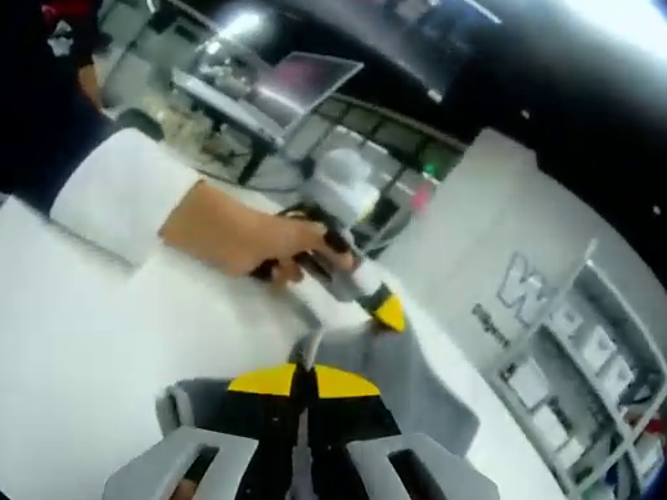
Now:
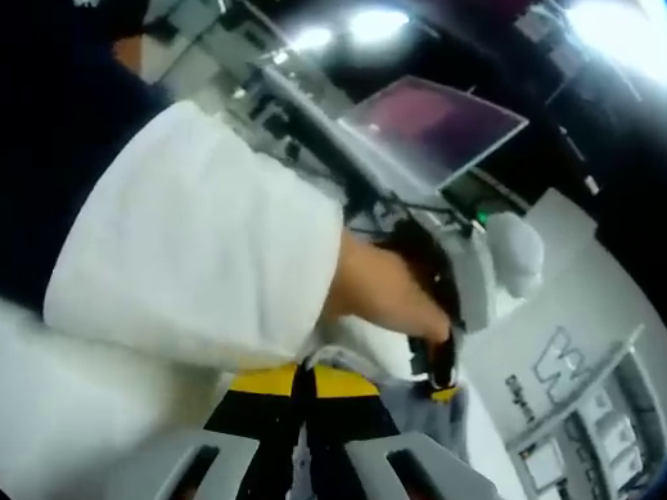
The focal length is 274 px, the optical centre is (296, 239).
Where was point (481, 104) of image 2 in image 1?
[333, 62]
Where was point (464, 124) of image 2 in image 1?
[317, 78]
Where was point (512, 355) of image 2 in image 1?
[472, 285]
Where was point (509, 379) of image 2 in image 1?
[475, 308]
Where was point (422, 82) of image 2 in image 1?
[300, 56]
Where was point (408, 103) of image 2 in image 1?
[287, 74]
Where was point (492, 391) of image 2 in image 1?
[460, 322]
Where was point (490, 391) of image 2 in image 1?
[457, 322]
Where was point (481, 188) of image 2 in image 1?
[420, 139]
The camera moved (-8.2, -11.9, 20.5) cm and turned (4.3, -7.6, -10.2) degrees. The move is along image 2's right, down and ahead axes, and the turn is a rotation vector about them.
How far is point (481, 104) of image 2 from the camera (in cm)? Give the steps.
In image 1: (333, 62)
Lens distortion: too large to triangulate
Estimated depth ≈ 33.6 cm
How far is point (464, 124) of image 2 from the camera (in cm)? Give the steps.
In image 1: (317, 78)
Lens distortion: too large to triangulate
Estimated depth ≈ 33.6 cm
